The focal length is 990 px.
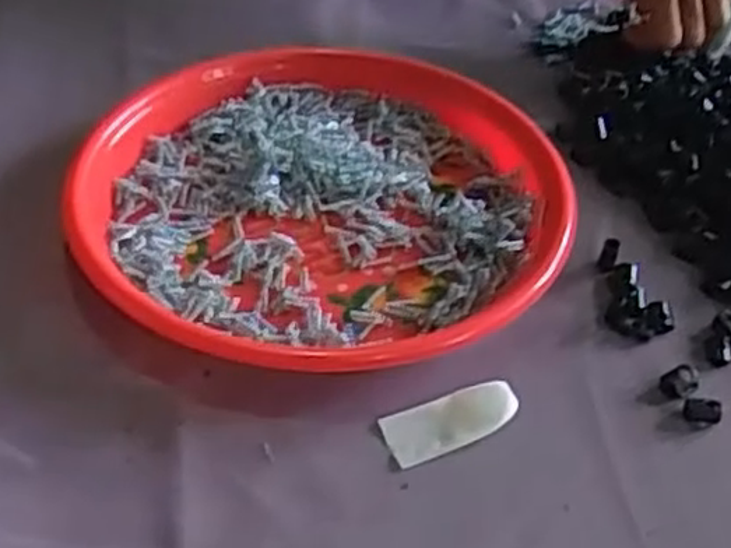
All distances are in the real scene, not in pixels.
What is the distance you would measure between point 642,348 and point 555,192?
0.287 feet

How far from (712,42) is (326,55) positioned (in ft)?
0.78

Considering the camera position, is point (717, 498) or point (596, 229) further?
point (596, 229)

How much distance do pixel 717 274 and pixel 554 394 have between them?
11.9 centimetres

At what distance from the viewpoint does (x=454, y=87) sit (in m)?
0.55

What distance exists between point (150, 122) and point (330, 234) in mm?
120

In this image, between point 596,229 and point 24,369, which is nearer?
point 24,369

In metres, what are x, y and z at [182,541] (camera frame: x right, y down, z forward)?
(-0.067, 0.099, 0.365)

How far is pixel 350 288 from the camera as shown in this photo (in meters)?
0.46

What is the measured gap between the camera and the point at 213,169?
1.677 feet

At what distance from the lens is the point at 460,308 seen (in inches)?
17.43

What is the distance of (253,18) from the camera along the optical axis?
2.201 ft

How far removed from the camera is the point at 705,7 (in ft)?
1.90

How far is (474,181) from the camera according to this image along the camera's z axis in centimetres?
51.4

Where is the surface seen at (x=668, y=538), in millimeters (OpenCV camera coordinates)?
(115, 100, 373)

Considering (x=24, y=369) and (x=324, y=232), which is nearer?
(x=24, y=369)

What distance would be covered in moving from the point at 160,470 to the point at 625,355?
0.680 feet

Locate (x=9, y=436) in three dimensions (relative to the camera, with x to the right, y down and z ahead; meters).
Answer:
(-0.142, 0.065, 0.397)

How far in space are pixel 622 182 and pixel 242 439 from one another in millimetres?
250

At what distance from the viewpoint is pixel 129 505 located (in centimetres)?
37.6

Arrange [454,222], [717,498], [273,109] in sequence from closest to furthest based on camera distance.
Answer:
[717,498] → [454,222] → [273,109]

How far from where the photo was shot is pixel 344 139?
53.0 centimetres

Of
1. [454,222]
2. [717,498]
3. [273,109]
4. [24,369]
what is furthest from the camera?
[273,109]
